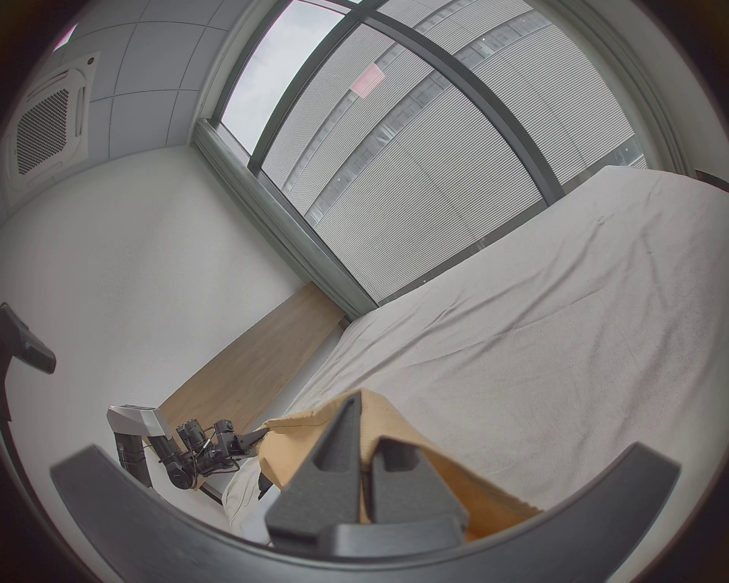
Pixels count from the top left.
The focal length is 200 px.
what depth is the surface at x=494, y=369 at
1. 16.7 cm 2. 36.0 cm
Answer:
2
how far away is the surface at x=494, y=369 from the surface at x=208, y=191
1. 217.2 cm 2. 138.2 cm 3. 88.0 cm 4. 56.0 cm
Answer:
1
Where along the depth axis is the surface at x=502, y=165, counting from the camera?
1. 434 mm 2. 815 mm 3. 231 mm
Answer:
2
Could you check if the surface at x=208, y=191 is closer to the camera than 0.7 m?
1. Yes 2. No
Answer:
2
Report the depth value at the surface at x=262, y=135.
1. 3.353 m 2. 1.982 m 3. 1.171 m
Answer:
3
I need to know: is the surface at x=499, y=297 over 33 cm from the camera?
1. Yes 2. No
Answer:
1
